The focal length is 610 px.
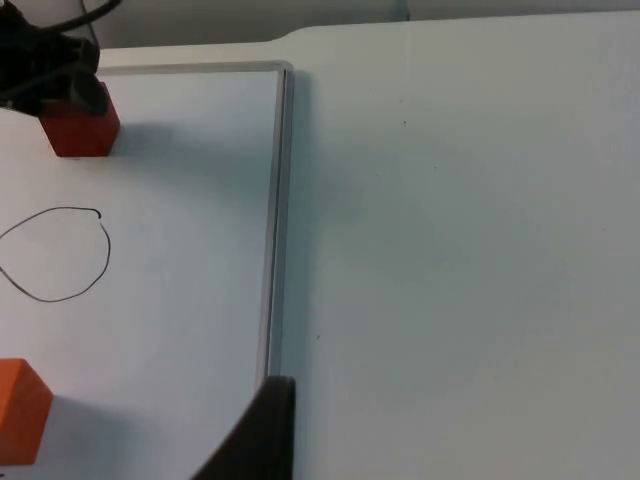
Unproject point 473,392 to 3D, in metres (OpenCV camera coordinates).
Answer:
(0.103, 0.090, 0.407)

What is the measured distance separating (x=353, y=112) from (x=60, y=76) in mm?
271

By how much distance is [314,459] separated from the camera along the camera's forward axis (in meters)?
0.385

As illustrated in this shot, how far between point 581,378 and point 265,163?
31.8 centimetres

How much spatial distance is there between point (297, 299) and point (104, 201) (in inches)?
8.07

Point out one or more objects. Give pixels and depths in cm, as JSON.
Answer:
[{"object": "red cube", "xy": [81, 129], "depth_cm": 55.6}]

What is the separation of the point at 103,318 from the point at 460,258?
277mm

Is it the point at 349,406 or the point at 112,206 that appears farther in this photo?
the point at 112,206

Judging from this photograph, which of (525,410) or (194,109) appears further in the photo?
(194,109)

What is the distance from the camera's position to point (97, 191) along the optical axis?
0.548 m

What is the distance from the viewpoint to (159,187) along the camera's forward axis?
0.547 m

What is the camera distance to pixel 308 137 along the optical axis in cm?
59.1

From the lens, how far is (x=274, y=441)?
0.088 metres

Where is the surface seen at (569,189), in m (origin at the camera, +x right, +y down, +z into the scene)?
(0.213, -0.058, 0.523)

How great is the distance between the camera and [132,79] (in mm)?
663

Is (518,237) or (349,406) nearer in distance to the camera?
(349,406)

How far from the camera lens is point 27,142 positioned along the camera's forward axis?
601 millimetres

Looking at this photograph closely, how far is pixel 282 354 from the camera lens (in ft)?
1.429
